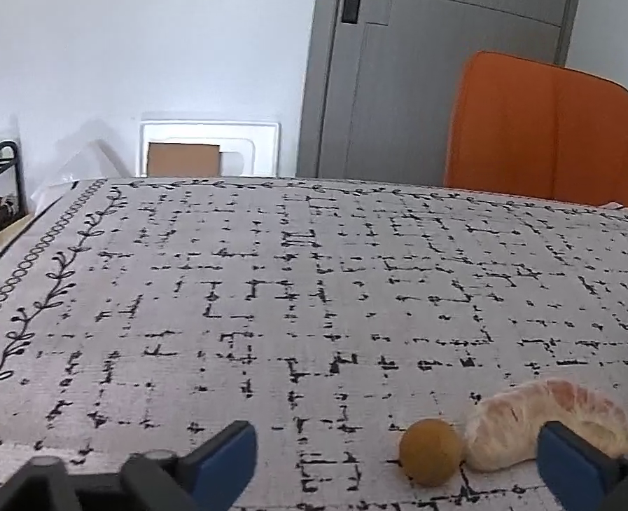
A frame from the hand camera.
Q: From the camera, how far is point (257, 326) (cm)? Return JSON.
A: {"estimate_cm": 27.2}
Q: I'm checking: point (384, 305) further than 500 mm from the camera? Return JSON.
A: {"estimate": false}
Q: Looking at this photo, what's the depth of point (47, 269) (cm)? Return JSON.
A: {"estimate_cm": 32.1}
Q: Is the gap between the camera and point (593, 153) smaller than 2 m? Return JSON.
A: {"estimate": true}
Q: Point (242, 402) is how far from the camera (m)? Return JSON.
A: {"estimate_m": 0.224}
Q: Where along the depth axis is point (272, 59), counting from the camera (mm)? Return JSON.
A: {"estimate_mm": 1591}
